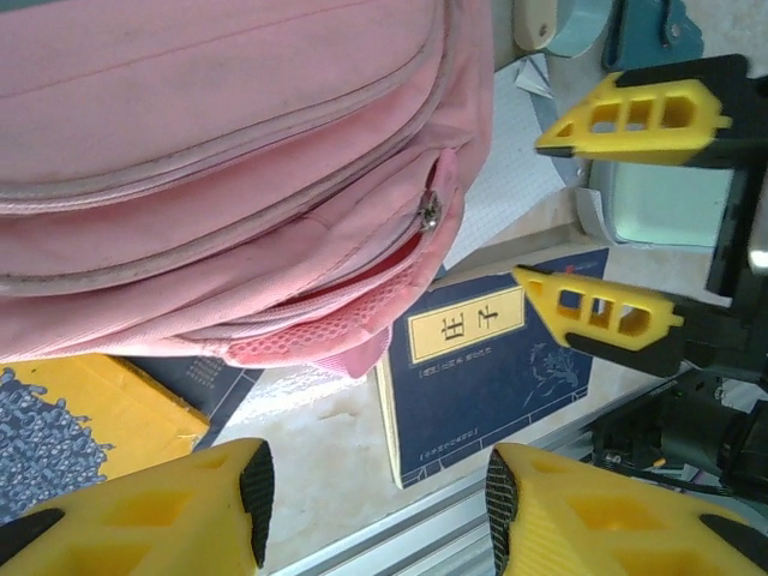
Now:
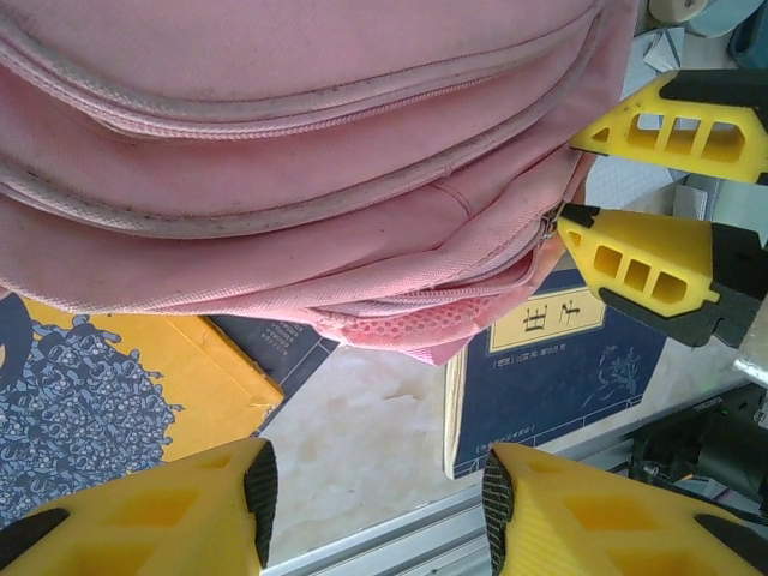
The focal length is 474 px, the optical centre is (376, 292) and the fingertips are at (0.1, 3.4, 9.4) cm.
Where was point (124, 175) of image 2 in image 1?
[3, 250]
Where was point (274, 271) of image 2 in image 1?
[144, 307]
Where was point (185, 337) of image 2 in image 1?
[107, 382]
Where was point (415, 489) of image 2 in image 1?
[368, 502]
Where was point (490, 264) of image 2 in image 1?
[348, 265]
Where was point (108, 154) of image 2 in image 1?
out of view
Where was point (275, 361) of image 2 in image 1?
[203, 395]
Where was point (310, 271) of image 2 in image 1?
[177, 302]
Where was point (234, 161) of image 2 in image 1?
[100, 225]
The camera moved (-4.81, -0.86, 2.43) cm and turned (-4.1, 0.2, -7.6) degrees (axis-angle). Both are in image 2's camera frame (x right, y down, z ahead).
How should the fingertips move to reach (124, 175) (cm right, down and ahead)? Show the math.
In image 1: (3, 250)
Lens distortion: small
Corrected for the turn = (3, 250) rotated by (4.1, -0.2, 7.6) degrees = (7, 165)
Parallax in x = 7 - 124 = -117 px
Pixels from centre = 7 - 376 = -369 px
Depth = (focal length * move right - pixels from centre * move ahead) / parallax = (474 * (-4.81) - (-369) * 2.43) / (-117) = (-2279.94 - (-896.67)) / (-117) = -1383.27 / (-117) = 11.8 cm
Right of the camera = (x - centre x) * depth / focal length = (124 - 376) * 11.8 / 474 = -6.3 cm
Down from the camera = (y - centre y) * depth / focal length = (175 - 292) * 11.8 / 474 = -2.9 cm
From the fingertips = (right, down, depth) - fingertips = (-6.3, -2.9, 11.8) - (0.1, 3.4, 9.4) = (-6.4, -6.3, 2.4) cm
Would the fingertips close on that exact spot? no
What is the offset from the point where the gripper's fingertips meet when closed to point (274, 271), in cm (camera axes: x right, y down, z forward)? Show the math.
In image 1: (144, 307)
Lens distortion: small
Corrected for the turn = (144, 307) rotated by (4.1, -0.2, 7.6) degrees = (144, 242)
Parallax in x = 144 - 274 = -130 px
Pixels from centre = 144 - 376 = -232 px
Depth = (focal length * move right - pixels from centre * move ahead) / parallax = (474 * (-4.81) - (-232) * 2.43) / (-130) = (-2279.94 - (-563.76)) / (-130) = -1716.18 / (-130) = 13.2 cm
Right of the camera = (x - centre x) * depth / focal length = (274 - 376) * 13.2 / 474 = -2.8 cm
Down from the camera = (y - centre y) * depth / focal length = (271 - 292) * 13.2 / 474 = -0.6 cm
From the fingertips = (right, down, depth) - fingertips = (-2.8, -0.6, 13.2) - (0.1, 3.4, 9.4) = (-2.9, -4.0, 3.8) cm
Would the fingertips close on that exact spot? no
